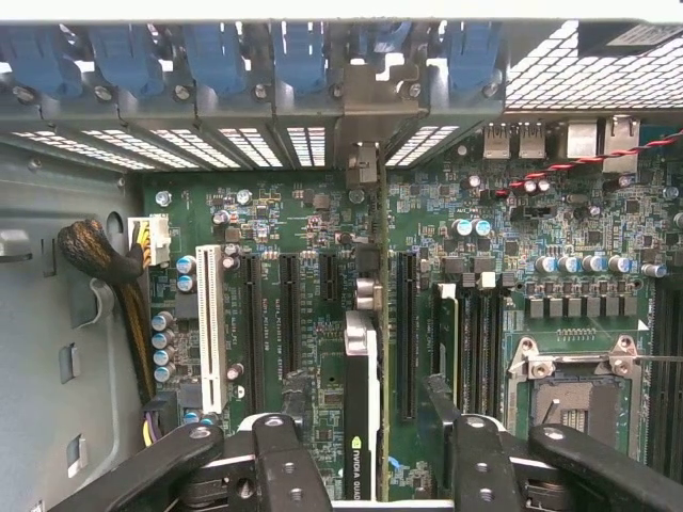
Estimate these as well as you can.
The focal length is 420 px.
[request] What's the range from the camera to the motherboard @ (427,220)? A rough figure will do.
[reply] approx. 0.22 metres
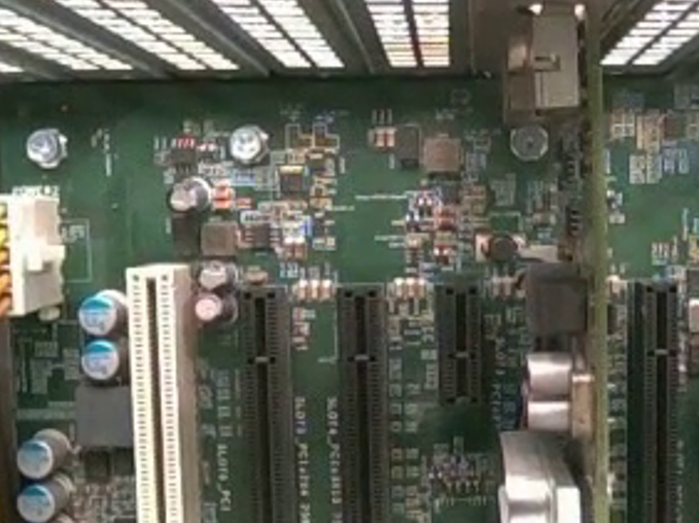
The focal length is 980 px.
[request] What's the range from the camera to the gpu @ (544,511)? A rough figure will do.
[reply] approx. 0.14 metres
